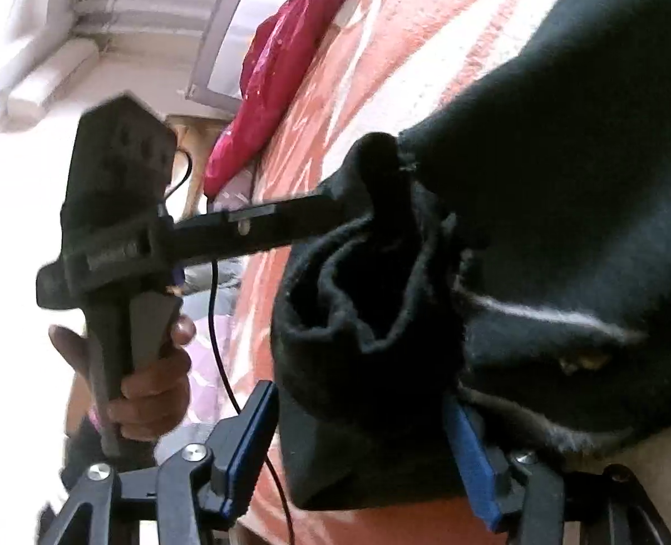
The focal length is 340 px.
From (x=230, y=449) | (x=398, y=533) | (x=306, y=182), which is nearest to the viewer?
(x=230, y=449)

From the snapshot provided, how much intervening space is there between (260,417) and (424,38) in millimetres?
326

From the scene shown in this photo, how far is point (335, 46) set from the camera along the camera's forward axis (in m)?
0.598

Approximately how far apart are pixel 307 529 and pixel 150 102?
2.349 m

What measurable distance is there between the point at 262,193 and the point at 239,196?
0.276 meters

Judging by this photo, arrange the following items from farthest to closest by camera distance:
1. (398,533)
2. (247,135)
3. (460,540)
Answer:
1. (247,135)
2. (398,533)
3. (460,540)

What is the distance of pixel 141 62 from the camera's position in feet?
6.331

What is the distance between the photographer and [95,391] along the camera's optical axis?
0.545ft

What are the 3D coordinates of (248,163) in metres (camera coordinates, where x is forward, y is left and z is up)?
(1.224, 0.331, 0.413)

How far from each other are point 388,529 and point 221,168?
1291 millimetres

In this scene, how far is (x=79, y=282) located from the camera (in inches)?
4.78

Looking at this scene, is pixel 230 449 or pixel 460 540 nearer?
pixel 230 449

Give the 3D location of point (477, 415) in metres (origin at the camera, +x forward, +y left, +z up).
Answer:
(0.085, -0.040, -0.040)

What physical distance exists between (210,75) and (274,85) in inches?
39.65

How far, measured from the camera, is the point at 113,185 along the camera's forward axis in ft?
0.481

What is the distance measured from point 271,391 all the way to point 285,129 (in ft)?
2.884

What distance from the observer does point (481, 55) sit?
17.8 cm

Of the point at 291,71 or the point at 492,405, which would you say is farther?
the point at 291,71

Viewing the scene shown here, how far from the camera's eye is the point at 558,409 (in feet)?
0.205

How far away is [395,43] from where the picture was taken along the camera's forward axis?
0.317 m

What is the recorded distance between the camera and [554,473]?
0.059 m

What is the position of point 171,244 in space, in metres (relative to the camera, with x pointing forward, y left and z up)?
(0.114, 0.060, 0.011)

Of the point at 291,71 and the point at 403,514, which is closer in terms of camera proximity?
the point at 403,514
